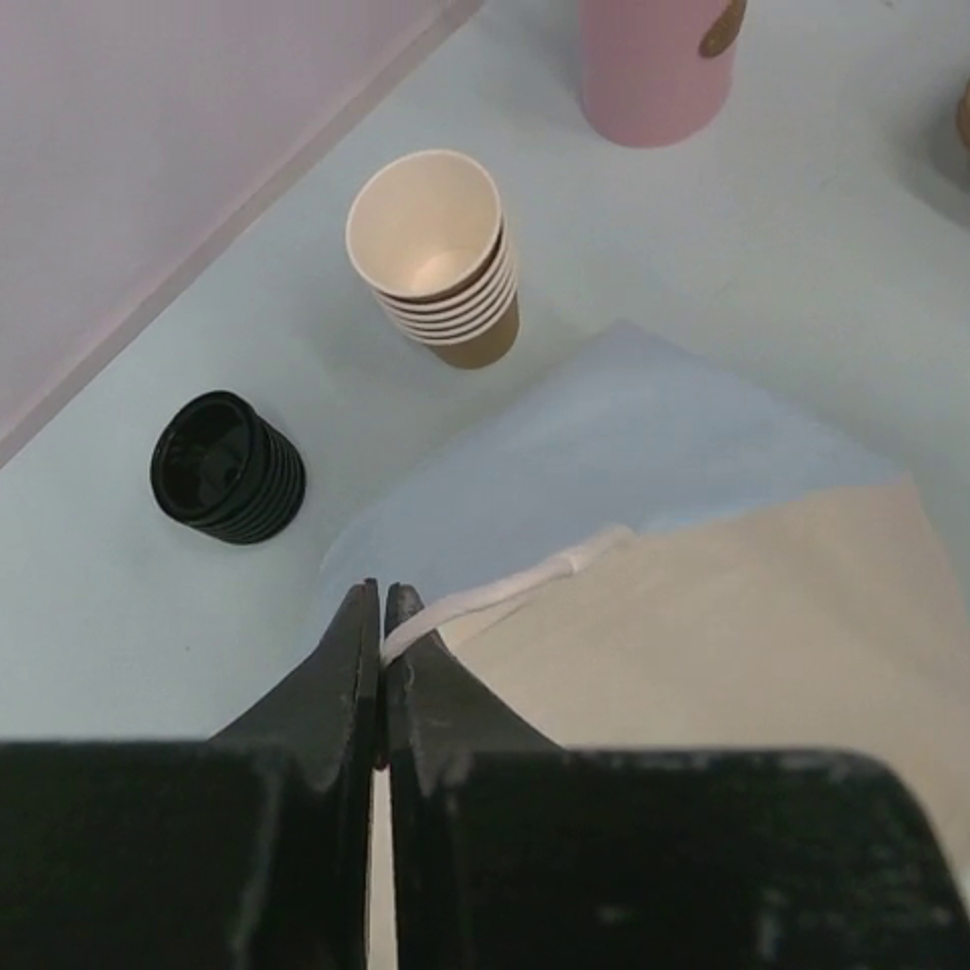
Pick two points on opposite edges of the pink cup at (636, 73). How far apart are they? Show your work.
Physical span ~ 9.4 cm
Opposite edges: (585, 73), (730, 73)
Span in the image = 730 - 585 = 145 px
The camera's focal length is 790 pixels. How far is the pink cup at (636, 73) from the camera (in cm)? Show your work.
Distance = focal length * physical span / span in the image = 790 * 9.4 / 145 = 51.2 cm
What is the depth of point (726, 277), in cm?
52.8
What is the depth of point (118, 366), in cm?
66.6
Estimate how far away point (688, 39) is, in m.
0.471
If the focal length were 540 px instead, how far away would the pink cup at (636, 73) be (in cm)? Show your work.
Distance = focal length * physical span / span in the image = 540 * 9.4 / 145 = 35.0 cm
